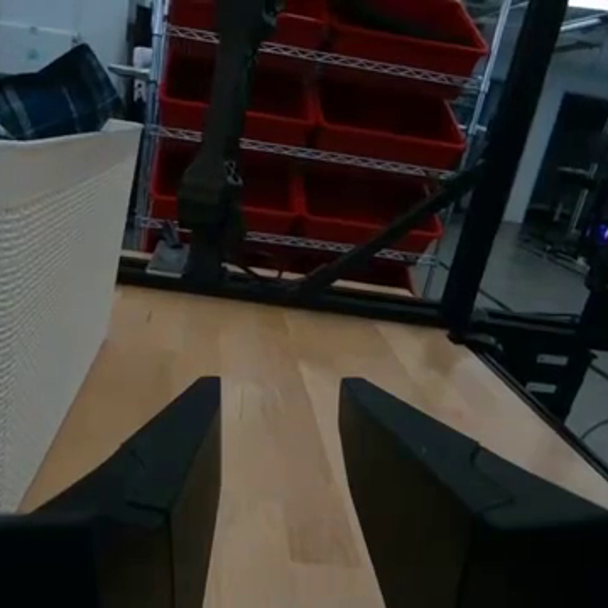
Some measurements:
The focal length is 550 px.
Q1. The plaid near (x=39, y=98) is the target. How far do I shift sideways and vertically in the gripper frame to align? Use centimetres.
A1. Left 13.3 cm, up 6.3 cm.

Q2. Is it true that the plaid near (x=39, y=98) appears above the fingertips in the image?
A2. Yes.

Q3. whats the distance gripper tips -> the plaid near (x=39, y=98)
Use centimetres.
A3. Around 30.2 cm.

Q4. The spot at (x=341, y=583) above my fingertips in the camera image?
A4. No.

